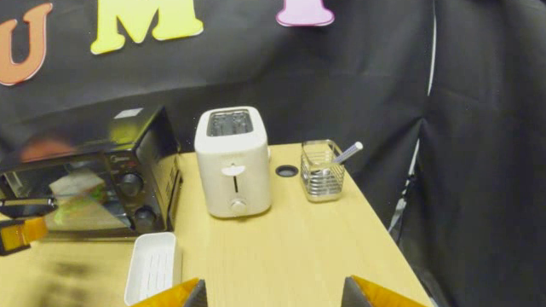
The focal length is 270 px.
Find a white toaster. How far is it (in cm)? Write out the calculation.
Position in the image: (232, 138)
Opposite edges: (198, 167), (269, 156)
Apparent size = √((269 − 198)² + (167 − 156)²) = 72 px
Actual size ≈ 11.6 cm
Depth = focal length × actual size / apparent size = 270 × 11.6 / 72 = 43.5 cm
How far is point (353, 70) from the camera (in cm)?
69.5
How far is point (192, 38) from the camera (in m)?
0.624
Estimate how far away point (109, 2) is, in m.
0.532
